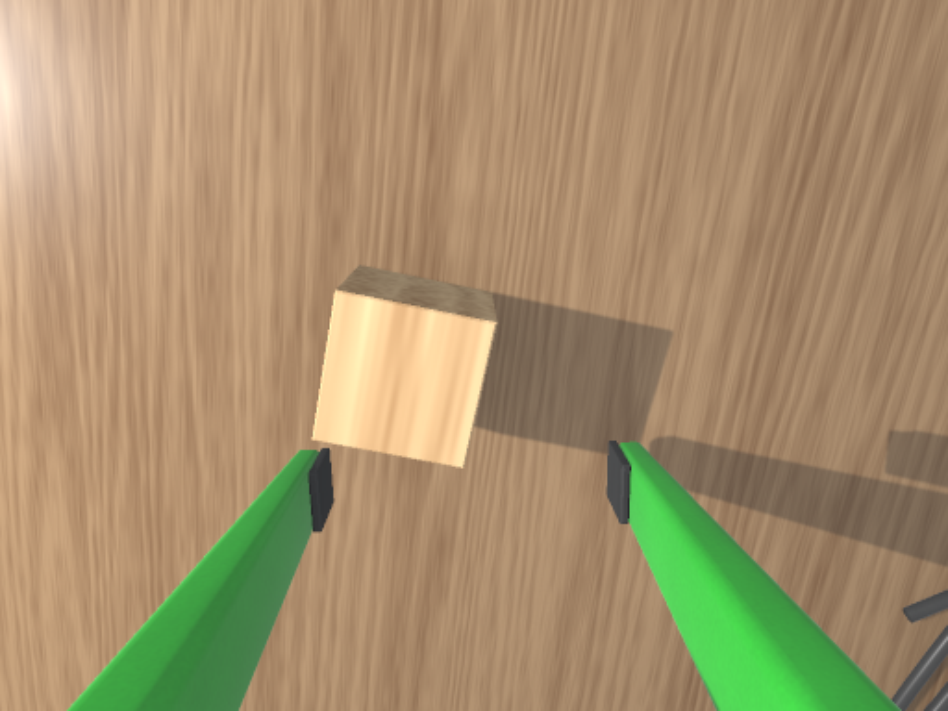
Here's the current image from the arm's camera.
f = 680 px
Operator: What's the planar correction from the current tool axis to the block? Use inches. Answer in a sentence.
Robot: Shift 0.7 in left and 0.7 in up.
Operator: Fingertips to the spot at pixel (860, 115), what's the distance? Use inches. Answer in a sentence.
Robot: I estimate 6.4 in.
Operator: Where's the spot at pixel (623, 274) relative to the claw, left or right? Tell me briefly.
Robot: Right, that's it.
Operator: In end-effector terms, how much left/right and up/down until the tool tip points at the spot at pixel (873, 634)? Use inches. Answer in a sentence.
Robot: Move 6.1 in right and 4.0 in down.
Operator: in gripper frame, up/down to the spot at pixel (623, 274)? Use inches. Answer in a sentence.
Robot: That's 1.5 in up, gripper frame.
